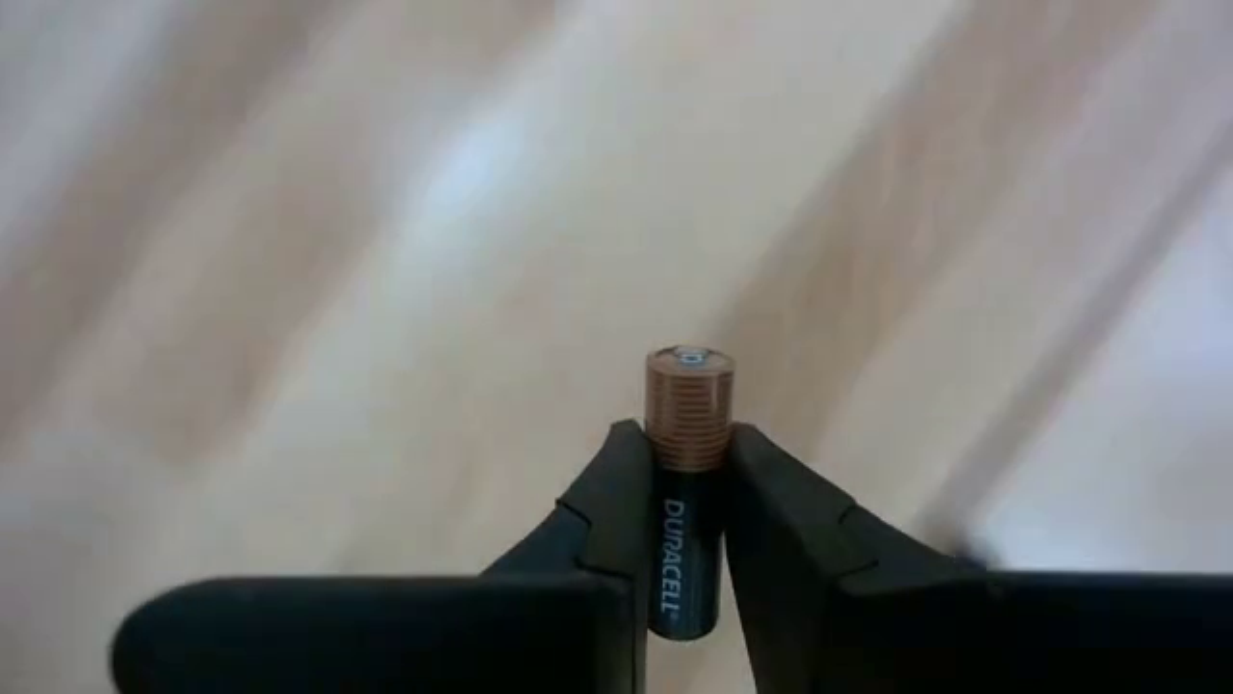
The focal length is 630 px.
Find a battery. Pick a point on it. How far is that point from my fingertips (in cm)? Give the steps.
Where the fingertips would meet: pixel (680, 464), depth ≈ 11.0 cm
Battery: pixel (686, 453), depth ≈ 9.3 cm
Ahead = object depth - fingertip depth = 9.3 - 11.0 = -1.7 cm
Right of the fingertips ≈ 0.0 cm
Down from the fingertips ≈ -0.4 cm
Straight-line distance = √(ahead² + right² + down²) = √((-1.7)² + 0.0² + (-0.4)²) = 1.7 cm
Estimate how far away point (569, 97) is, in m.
0.171
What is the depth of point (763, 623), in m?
0.076
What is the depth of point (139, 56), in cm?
16.0
